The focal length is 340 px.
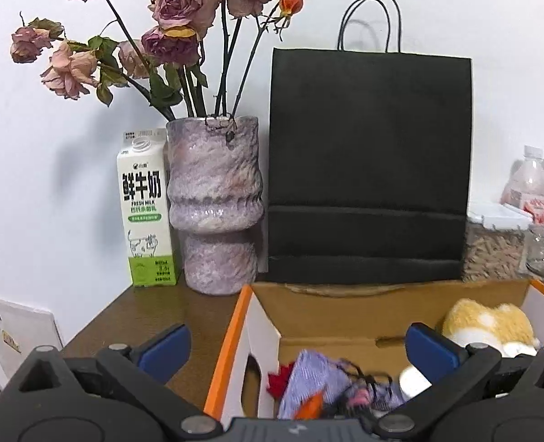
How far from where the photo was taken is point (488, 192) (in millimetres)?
478

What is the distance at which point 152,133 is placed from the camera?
476mm

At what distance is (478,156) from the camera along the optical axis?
0.468 m

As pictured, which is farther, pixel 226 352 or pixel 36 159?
pixel 36 159

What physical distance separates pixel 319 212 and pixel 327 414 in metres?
0.260

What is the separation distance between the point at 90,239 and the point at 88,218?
0.044 meters

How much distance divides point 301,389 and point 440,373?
0.144 m

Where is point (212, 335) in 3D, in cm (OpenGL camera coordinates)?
(-7.1, -13.1, -37.1)

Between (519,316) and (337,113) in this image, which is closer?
(519,316)

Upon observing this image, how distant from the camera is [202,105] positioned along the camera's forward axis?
0.403 m

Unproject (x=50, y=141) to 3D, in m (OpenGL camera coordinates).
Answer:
(-0.467, 0.172, -0.586)

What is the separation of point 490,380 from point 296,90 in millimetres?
381

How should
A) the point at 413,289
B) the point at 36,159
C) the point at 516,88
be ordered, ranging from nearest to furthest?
1. the point at 413,289
2. the point at 516,88
3. the point at 36,159

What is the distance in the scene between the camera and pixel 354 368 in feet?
0.849

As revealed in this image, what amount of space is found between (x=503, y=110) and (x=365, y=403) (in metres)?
0.499

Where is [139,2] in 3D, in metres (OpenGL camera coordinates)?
(-0.246, 0.396, -0.485)

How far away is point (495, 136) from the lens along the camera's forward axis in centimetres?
45.3

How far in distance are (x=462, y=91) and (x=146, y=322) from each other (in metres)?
0.488

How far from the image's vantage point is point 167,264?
1.618ft

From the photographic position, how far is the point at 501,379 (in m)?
0.072

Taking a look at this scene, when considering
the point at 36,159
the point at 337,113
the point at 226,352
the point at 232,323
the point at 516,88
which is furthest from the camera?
the point at 36,159

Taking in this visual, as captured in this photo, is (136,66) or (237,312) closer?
(237,312)

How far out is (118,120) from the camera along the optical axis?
1.812ft
